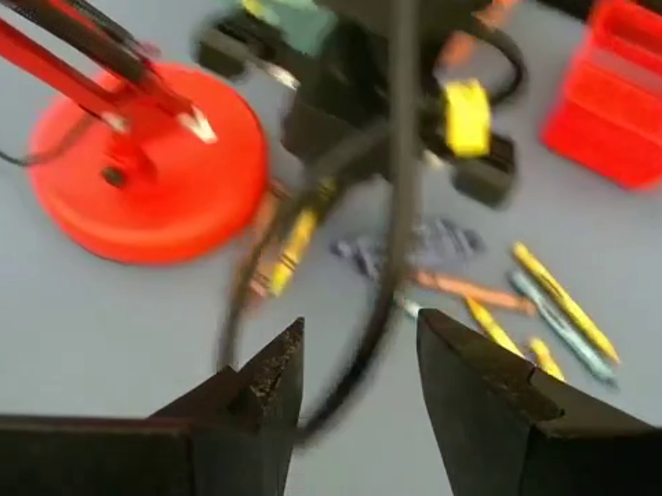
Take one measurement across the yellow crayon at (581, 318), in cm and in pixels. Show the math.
Real size ≈ 9.8 cm
Edges: (514, 244), (618, 360)
Apparent size = √((618 - 514)² + (360 - 244)²) = 156 px
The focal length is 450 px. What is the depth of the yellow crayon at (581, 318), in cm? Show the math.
Distance = focal length · real size / apparent size = 450 · 9.8 / 156 = 28.3 cm
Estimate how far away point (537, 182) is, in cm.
34.9
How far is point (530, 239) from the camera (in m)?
0.324
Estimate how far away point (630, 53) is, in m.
0.401
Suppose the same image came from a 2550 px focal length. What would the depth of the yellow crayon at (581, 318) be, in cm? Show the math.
Distance = focal length · real size / apparent size = 2550 · 9.8 / 156 = 160.2 cm
